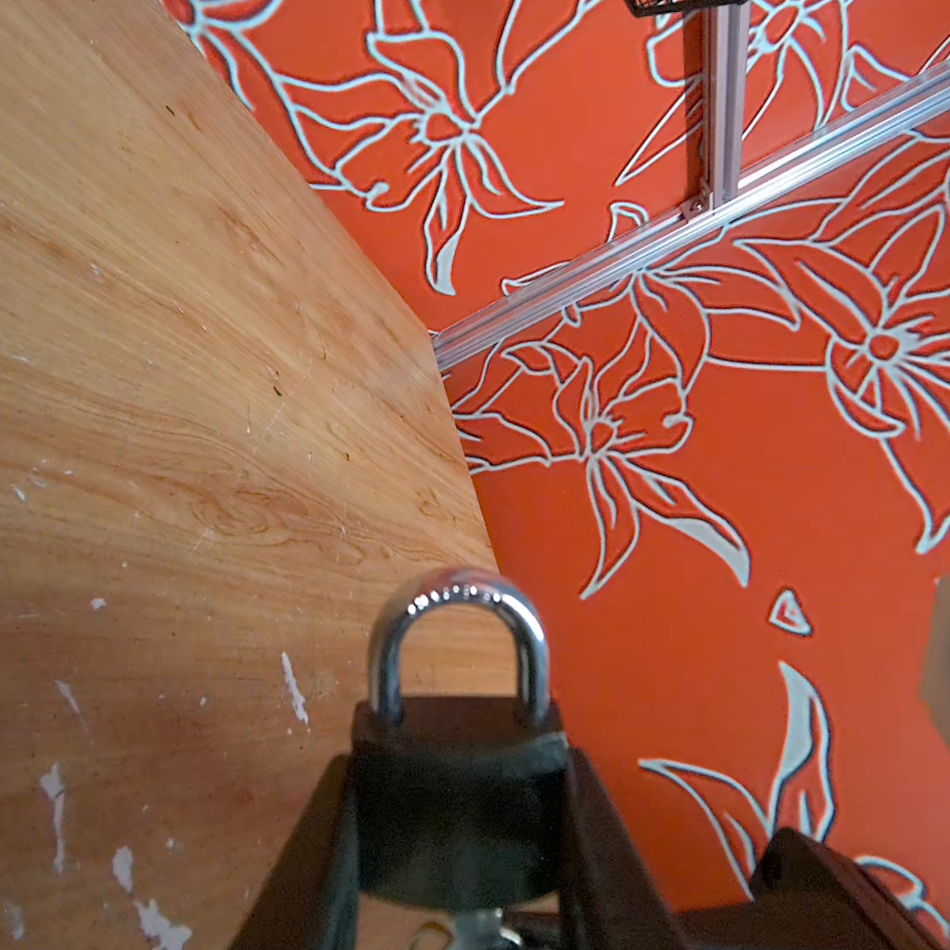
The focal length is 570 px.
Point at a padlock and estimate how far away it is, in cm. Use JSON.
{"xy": [457, 761], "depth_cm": 8.1}
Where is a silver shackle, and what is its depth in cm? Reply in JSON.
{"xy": [440, 588], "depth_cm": 8.0}
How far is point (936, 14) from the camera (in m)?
0.578
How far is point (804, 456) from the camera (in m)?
0.600
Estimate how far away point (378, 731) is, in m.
0.084
